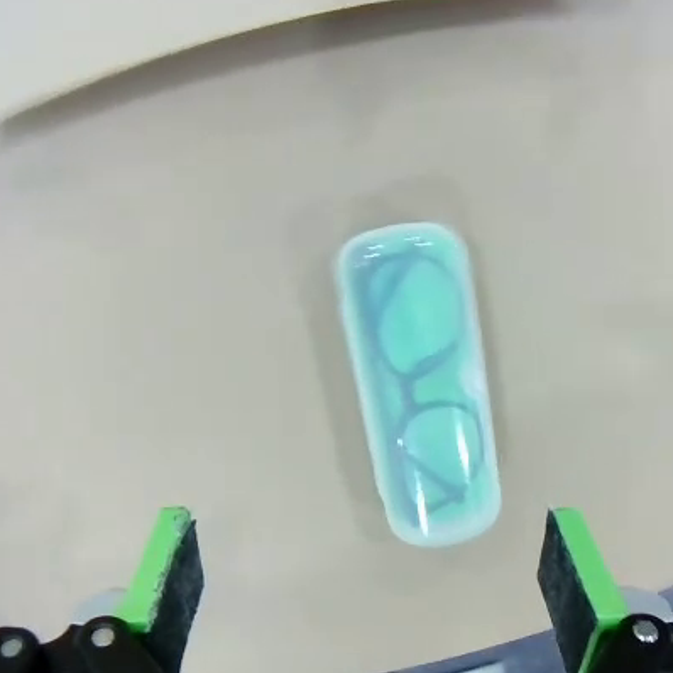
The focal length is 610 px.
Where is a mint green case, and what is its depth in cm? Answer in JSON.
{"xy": [404, 283], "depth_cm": 27.7}
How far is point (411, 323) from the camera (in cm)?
28.1
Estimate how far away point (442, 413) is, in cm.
29.1
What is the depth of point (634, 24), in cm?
27.9
